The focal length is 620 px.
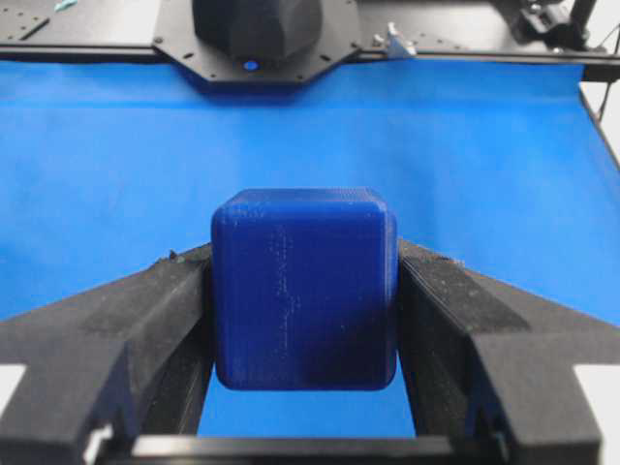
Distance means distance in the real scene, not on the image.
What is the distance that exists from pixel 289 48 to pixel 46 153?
23.2cm

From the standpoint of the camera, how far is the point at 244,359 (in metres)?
0.129

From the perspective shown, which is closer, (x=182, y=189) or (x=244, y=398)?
(x=244, y=398)

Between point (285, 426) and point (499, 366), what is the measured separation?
300mm

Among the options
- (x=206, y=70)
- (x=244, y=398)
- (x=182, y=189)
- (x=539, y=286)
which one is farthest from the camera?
(x=206, y=70)

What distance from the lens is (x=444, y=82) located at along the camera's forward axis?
0.579m

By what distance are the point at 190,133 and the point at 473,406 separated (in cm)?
46.4

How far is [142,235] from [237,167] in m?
0.100

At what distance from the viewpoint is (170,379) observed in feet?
0.423

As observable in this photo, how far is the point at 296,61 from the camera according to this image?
0.566 m

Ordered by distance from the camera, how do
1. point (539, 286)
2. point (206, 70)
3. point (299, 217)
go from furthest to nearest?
point (206, 70) > point (539, 286) > point (299, 217)

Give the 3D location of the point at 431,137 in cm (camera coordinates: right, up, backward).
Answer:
(11.6, 8.0, -54.3)

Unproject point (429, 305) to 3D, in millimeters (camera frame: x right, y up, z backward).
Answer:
(24, -15, -116)

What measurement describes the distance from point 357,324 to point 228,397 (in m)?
0.272

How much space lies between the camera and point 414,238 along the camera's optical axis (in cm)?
46.7

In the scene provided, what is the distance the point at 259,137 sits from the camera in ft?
1.747

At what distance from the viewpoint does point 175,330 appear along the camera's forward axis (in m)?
0.111

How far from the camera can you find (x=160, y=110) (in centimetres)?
54.9

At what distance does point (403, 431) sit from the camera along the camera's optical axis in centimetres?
37.0

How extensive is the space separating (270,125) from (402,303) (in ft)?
1.370

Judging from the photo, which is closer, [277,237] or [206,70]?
[277,237]

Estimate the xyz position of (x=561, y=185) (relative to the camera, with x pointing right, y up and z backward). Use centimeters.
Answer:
(21.7, 3.5, -51.1)

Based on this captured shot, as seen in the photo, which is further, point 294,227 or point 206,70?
point 206,70
